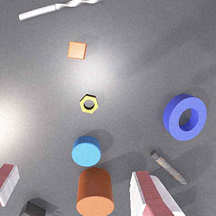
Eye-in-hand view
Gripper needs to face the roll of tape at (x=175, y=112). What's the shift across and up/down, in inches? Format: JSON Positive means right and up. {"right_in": 4.5, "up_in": 0.7}
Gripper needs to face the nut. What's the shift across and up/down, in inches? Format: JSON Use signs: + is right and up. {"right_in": 0.4, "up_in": 0.7}
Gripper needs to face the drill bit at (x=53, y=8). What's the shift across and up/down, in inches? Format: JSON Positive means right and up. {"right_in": -1.2, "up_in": 5.3}
